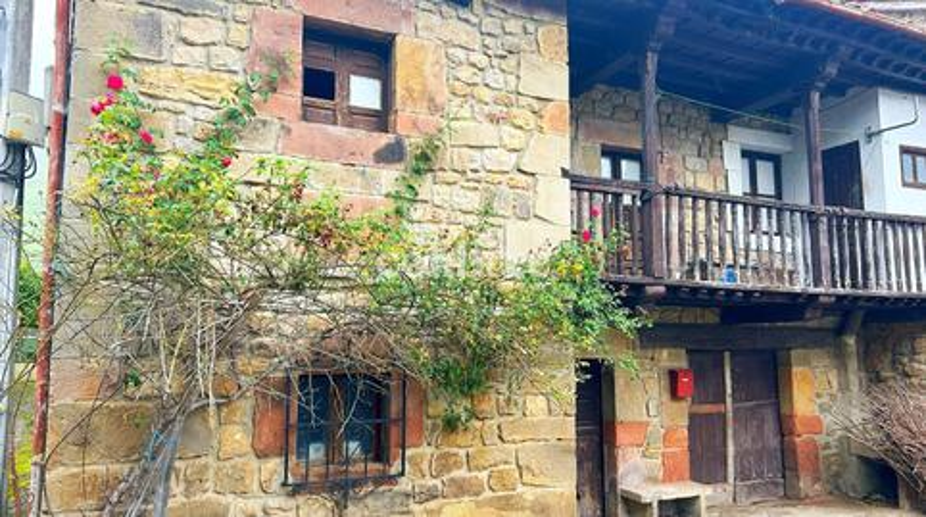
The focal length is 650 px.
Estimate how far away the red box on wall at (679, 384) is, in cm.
673.0
